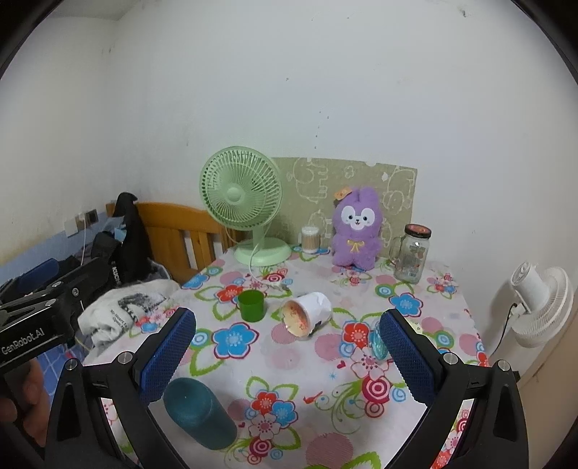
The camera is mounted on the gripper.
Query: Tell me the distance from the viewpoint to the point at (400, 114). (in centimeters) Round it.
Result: Roughly 48 cm
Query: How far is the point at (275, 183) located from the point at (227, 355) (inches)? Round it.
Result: Roughly 15 in
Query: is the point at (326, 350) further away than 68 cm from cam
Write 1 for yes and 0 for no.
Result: 0
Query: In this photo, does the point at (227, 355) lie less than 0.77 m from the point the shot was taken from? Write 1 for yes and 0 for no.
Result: 1
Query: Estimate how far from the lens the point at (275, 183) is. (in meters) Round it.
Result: Roughly 0.50 m
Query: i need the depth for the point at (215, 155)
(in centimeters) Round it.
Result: Roughly 48 cm
